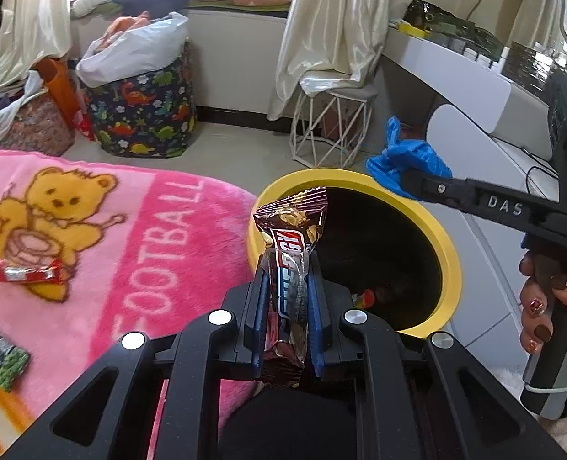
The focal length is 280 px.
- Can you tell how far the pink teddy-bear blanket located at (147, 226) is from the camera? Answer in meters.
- 0.303 m
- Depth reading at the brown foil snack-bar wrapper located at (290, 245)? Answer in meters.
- 0.117 m
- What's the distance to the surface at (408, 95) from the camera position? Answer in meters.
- 1.279 m
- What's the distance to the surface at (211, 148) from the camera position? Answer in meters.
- 1.325 m
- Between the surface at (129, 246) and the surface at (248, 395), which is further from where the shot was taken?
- The surface at (129, 246)
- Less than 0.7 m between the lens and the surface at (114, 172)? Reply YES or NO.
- YES
